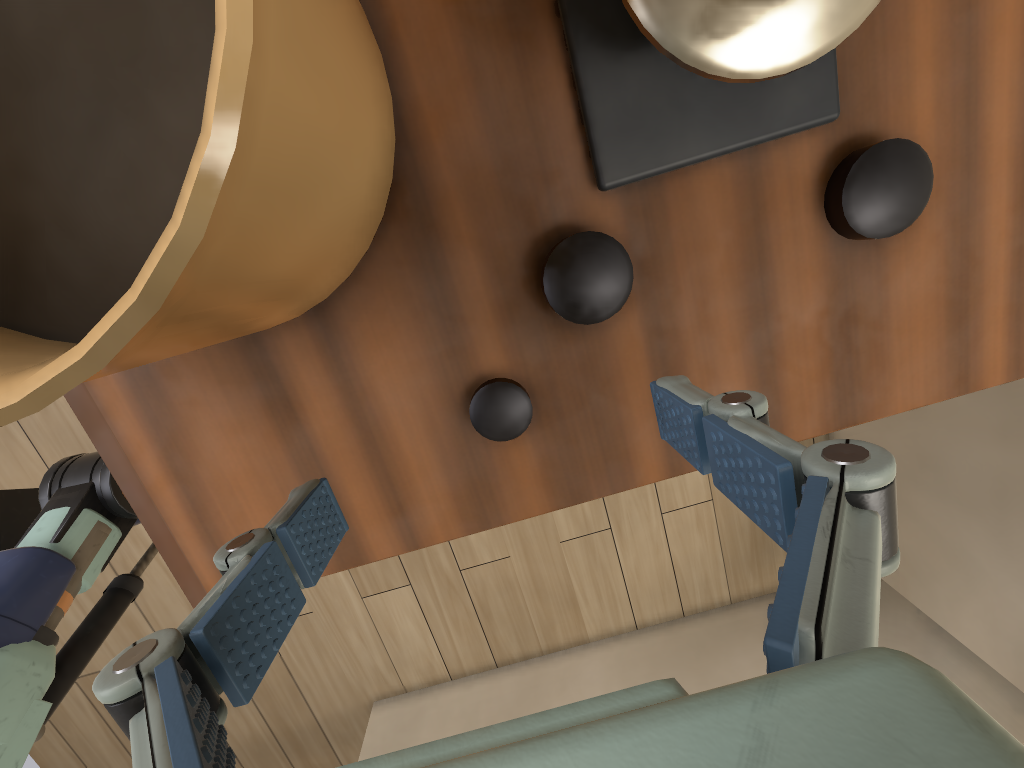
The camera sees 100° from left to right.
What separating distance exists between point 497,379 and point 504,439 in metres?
0.031

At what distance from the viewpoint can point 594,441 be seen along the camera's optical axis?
23.3 centimetres

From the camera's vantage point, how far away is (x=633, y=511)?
1142 mm

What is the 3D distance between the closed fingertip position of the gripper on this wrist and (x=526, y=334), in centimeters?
7.4

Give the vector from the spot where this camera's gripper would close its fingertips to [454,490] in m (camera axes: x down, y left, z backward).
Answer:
(0.028, 0.025, -0.069)

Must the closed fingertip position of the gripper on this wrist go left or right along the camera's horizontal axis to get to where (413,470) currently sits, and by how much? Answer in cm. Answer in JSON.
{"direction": "left", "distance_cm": 4.6}

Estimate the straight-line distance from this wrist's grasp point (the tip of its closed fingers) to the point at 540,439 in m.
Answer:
0.067

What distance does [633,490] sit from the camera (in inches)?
44.30

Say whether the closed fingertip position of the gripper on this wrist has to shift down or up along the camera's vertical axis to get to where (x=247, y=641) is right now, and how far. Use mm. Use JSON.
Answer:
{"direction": "down", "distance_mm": 36}

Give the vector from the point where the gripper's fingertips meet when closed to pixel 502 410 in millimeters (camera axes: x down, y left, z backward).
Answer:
(-17, -2, -48)

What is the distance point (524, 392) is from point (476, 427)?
0.030 meters

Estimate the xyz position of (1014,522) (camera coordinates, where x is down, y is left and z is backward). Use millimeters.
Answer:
(229, -830, -714)

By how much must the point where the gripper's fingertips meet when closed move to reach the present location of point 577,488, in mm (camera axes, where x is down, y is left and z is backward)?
(28, -43, -72)

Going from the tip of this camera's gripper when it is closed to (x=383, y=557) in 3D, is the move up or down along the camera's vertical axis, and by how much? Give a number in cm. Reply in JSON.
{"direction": "down", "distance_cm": 6.9}

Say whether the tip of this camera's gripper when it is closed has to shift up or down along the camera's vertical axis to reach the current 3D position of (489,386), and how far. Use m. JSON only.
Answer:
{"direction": "up", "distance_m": 0.029}

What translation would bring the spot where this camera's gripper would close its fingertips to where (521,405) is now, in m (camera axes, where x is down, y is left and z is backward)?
(-0.019, -0.011, -0.048)

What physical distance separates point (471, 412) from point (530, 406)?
0.030 m

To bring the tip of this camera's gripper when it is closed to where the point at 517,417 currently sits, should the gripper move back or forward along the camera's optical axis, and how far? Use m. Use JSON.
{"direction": "forward", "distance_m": 0.050}

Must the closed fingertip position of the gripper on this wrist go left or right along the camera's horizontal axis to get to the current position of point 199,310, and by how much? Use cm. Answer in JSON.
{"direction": "left", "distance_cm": 7.0}

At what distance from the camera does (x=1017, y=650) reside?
773 mm
